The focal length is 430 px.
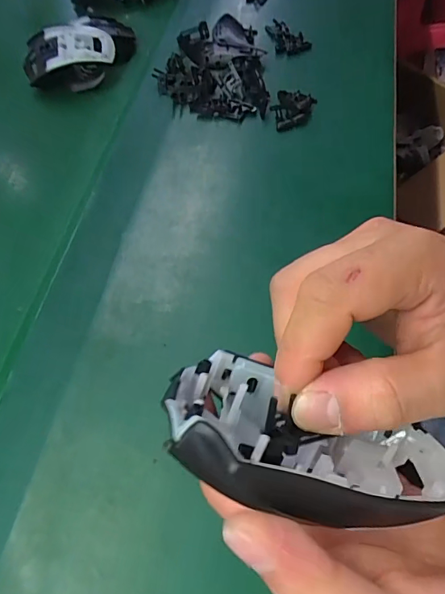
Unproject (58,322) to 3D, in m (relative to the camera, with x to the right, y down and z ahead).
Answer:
(-0.139, 0.022, 0.364)

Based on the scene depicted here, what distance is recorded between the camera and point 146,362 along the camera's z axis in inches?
13.53

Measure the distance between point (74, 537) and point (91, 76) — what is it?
479 millimetres

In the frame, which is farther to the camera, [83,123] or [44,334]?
[83,123]

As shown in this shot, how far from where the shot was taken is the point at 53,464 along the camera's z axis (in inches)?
12.12

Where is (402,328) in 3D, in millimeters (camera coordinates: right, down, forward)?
(74, 13, 176)

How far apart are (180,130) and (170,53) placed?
0.379 ft

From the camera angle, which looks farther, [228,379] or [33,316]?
[33,316]

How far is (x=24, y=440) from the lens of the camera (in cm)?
31.9

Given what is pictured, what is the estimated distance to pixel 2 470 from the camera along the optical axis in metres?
0.309

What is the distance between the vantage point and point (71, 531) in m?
0.286

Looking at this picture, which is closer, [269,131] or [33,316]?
[33,316]

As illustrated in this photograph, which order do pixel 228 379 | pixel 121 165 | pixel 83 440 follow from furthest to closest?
pixel 121 165 > pixel 83 440 > pixel 228 379

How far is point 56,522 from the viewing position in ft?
0.949

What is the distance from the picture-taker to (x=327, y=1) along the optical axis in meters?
0.665

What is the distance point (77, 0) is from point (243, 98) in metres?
0.317

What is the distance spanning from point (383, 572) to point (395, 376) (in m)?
0.069

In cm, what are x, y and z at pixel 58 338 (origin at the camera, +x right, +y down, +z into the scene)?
(-13.6, 3.5, 35.7)

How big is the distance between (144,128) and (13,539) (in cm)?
40.6

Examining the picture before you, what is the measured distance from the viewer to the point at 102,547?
28.1 cm

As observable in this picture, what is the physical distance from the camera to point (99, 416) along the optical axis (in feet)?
1.058

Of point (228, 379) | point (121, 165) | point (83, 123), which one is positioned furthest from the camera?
point (83, 123)

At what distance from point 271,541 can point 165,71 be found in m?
0.505
